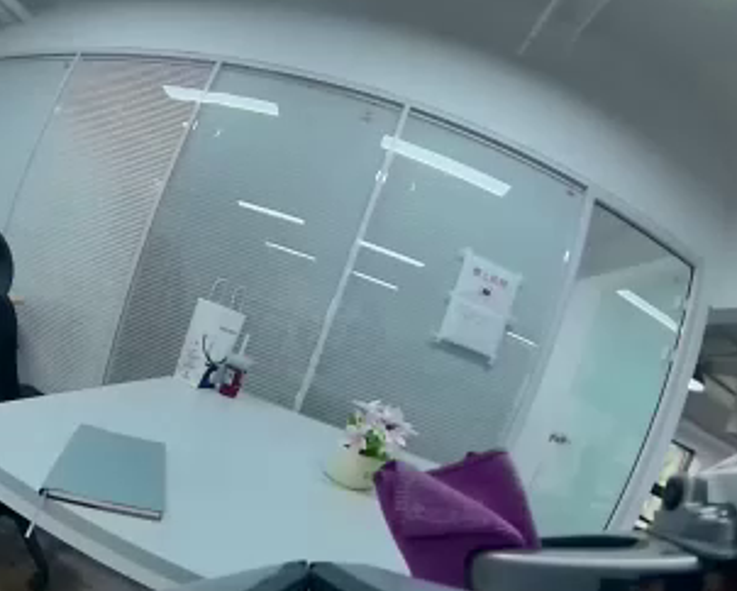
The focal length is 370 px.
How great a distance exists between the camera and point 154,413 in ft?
2.29

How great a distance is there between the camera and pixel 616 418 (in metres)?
1.94

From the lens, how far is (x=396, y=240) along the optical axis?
195.3cm

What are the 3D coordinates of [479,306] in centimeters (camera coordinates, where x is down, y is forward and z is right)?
(4.7, 192.4, 57.7)

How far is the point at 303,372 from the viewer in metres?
1.80

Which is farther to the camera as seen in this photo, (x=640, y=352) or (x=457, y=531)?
(x=640, y=352)

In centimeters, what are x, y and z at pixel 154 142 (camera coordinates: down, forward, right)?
(-97.9, 198.6, -123.6)

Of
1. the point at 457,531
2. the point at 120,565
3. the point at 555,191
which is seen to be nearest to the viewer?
the point at 457,531

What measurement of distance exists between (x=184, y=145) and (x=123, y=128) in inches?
19.15

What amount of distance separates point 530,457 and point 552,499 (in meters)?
0.31

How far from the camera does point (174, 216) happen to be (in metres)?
1.91

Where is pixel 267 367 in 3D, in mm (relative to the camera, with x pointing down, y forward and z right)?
(359, 1795, -514)

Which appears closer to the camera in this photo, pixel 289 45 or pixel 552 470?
pixel 552 470

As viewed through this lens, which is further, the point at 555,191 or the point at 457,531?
the point at 555,191

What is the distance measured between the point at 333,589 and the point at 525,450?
6.975ft

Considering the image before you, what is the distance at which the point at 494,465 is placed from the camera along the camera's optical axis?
0.584 ft

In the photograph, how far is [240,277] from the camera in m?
1.87

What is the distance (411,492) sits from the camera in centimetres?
17.0

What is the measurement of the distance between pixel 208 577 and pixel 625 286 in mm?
2518

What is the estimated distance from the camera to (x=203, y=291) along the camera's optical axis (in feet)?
6.06

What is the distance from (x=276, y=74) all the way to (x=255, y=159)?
59.7 cm

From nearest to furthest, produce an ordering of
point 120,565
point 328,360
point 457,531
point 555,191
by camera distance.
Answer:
1. point 457,531
2. point 120,565
3. point 328,360
4. point 555,191

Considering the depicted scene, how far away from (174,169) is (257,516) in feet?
6.83
